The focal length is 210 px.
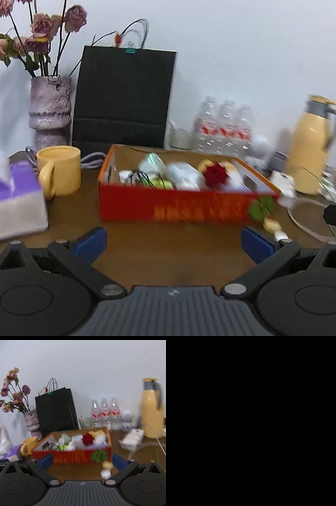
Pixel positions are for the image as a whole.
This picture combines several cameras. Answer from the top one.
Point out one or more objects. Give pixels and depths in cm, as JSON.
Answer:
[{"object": "yellow mug", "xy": [59, 171], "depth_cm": 36.1}, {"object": "white packet", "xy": [284, 182], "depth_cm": 52.2}]

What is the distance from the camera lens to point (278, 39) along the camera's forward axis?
600 millimetres

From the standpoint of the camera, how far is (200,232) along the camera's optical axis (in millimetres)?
335

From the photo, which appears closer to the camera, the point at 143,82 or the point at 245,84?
the point at 143,82

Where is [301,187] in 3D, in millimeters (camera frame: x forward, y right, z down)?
(564, 416, 57)

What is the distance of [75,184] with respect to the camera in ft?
1.30

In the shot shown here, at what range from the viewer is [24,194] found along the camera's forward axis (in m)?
0.24

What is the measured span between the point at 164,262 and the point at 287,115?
73.0 cm

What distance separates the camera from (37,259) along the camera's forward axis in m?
0.07

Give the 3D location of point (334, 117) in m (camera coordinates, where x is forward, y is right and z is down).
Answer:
(0.706, 0.736, -0.233)

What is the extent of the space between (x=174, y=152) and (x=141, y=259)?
0.32m

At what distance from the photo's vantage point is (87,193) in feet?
1.33

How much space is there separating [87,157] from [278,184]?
1.646 feet

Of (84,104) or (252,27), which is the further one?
(252,27)

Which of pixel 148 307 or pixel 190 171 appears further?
pixel 190 171

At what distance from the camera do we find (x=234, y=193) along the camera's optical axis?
336 mm

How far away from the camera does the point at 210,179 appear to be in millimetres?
451

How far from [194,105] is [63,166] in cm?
45.1
